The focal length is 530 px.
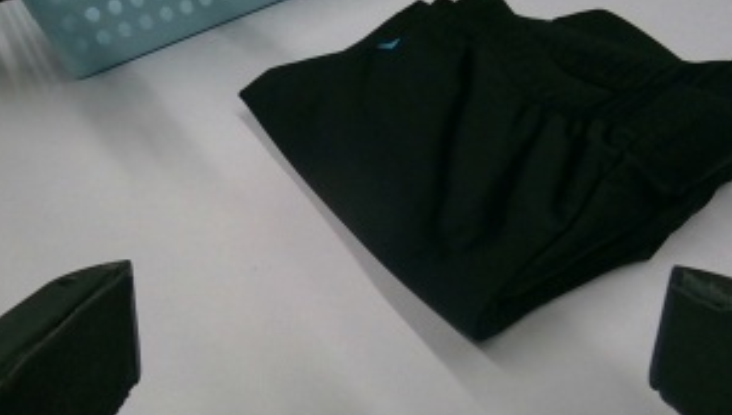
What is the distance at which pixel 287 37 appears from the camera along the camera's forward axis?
369 millimetres

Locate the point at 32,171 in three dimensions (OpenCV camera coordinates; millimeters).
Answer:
(-188, -21, 288)

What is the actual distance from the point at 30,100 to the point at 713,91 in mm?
383

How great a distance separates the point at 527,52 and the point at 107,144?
237mm

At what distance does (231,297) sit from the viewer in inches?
8.42

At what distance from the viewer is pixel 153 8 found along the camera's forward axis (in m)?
0.354

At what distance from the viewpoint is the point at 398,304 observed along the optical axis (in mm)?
205

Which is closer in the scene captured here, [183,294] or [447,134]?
[183,294]

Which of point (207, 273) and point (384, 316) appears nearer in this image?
point (384, 316)

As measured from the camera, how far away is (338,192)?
24.1cm

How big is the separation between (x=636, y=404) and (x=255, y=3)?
13.93 inches

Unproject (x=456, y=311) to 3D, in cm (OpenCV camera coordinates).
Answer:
(3.0, 3.5, 17.8)

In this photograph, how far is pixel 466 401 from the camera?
0.572ft

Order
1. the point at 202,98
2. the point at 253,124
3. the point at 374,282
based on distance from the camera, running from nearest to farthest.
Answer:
the point at 374,282, the point at 253,124, the point at 202,98

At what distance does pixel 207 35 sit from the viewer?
15.01 inches

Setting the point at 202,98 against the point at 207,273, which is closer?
the point at 207,273

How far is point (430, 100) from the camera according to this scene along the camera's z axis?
0.898ft

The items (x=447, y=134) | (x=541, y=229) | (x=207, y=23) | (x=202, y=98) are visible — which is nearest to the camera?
(x=541, y=229)

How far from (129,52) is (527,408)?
1.096ft

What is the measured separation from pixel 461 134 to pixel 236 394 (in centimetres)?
15.1

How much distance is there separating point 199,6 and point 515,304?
0.306 metres

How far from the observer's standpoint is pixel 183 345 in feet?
0.653

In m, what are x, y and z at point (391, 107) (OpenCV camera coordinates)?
(0.013, -0.051, 0.276)
